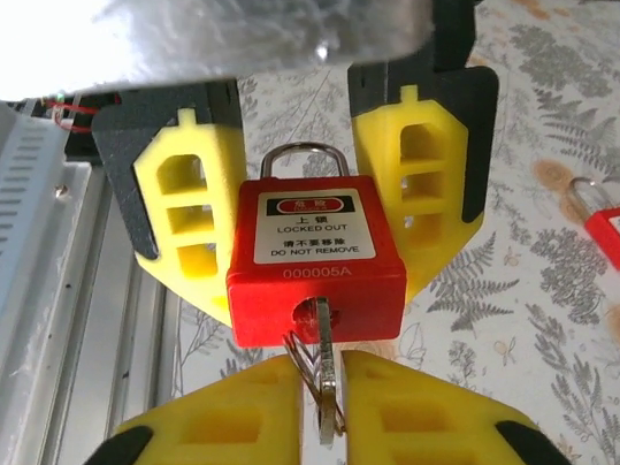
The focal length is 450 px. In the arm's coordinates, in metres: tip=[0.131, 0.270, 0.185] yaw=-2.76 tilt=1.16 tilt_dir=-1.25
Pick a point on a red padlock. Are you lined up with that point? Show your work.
Red padlock: pixel (319, 261)
Spot straight below the gripper: (321, 374)
Error right in the image ≈ -0.002 m
Error up in the image ≈ 0.020 m
Image right, in the arm's axes = (cos(yaw), sin(yaw)) = (cos(-2.76), sin(-2.76)) = (-0.928, -0.372)
Image up, in the arm's axes = (-sin(yaw), cos(yaw)) = (0.372, -0.928)
Move = error right × image right + error up × image up = -0.002 × (-0.928, -0.372) + 0.020 × (0.372, -0.928) = (0.009, -0.018) m
Goal = tip + move = (0.131, 0.270) + (0.009, -0.018) = (0.140, 0.252) m
Distance to move = √(0.009² + (-0.018)²) = 0.02012 m
Lined up (within 0.02 m)? 0.02012 ≥ 0.02, so no
